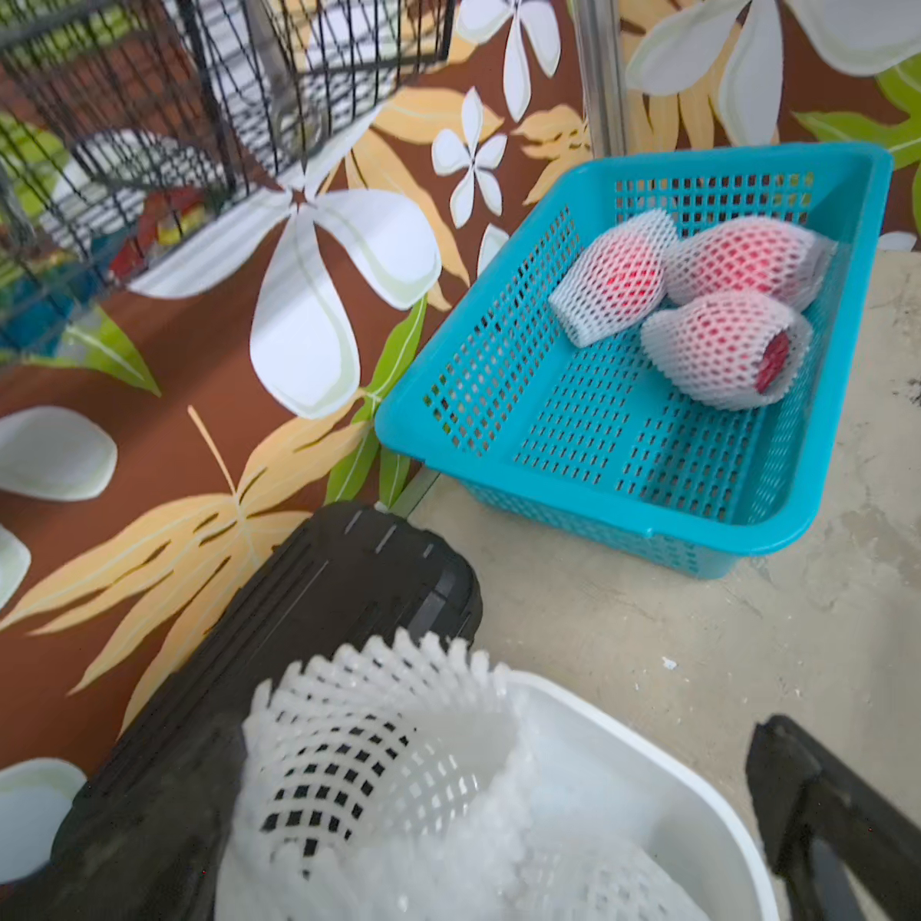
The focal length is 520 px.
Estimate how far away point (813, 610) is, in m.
0.299
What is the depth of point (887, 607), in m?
0.289
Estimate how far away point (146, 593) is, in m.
0.317
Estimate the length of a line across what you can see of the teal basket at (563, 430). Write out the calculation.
Actual span ≈ 26.3 cm
Edges: (471, 289), (848, 375)
Apparent span = sqrt((848 - 471)^2 + (375 - 289)^2) = 387 px
